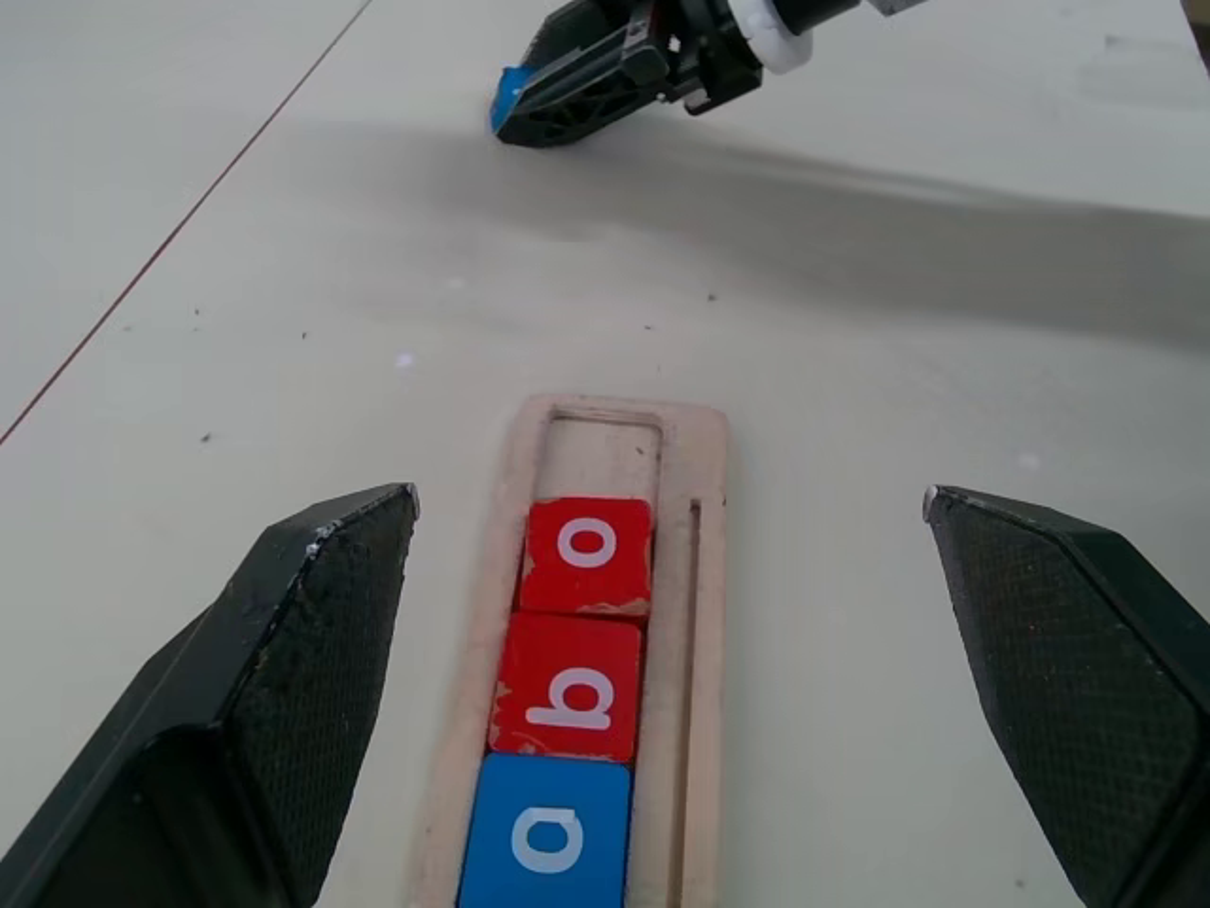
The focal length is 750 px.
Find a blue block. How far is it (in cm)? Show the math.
Location: (553, 818)
Edges: (472, 829), (626, 842)
Size in the image = √((626 − 472)² + (842 − 829)²) = 155 px
Real size ≈ 3.0 cm
Depth = focal length × real size / size in the image = 750 × 3.0 / 155 = 14.5 cm
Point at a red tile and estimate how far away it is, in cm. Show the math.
Location: (570, 670)
Edges: (497, 681), (638, 693)
Size in the image = √((638 − 497)² + (693 − 681)²) = 142 px
Real size ≈ 3.1 cm
Depth = focal length × real size / size in the image = 750 × 3.1 / 142 = 16.4 cm
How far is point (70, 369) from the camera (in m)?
0.23
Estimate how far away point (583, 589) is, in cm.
17.3
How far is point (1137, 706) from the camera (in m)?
0.06
